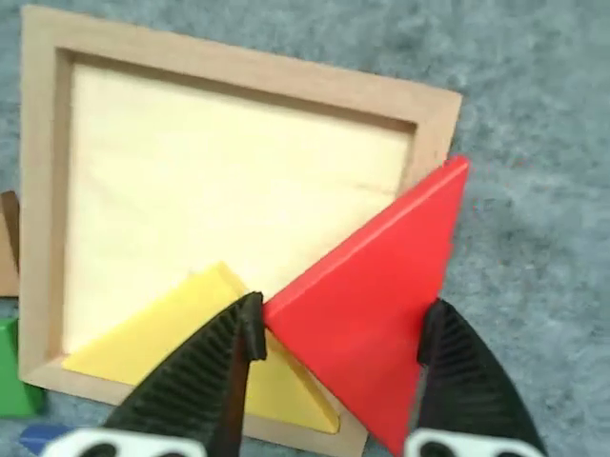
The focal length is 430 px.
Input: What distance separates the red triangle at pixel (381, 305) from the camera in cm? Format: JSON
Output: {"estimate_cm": 11.5}
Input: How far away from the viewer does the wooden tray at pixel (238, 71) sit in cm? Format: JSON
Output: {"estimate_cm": 11.7}
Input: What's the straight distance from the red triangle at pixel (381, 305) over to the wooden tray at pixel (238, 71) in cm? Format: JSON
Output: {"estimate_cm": 7.4}
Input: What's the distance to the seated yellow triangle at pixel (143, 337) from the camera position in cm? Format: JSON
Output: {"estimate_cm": 13.9}
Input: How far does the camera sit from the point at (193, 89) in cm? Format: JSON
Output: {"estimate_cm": 12.5}
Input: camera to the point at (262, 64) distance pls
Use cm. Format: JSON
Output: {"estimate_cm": 11.6}
